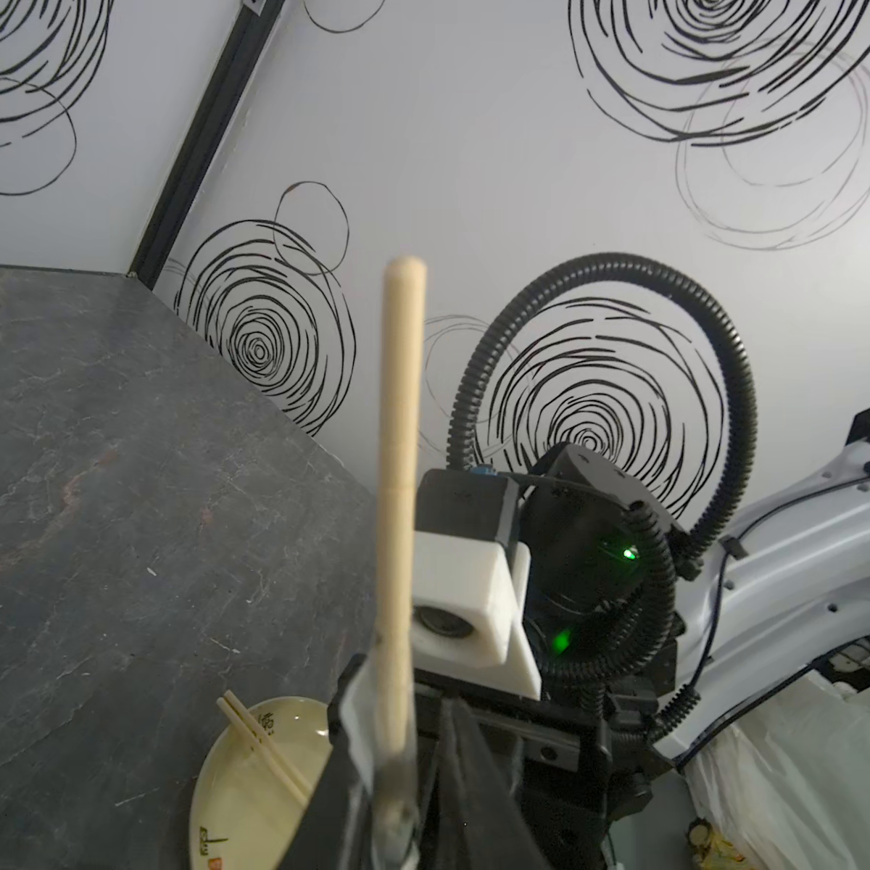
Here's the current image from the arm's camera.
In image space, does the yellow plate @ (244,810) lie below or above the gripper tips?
Below
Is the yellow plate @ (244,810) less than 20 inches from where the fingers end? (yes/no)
Yes
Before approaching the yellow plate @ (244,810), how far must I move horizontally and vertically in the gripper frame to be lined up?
Left: 3.9 inches, down: 9.4 inches
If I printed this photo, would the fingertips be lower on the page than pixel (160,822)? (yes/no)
No
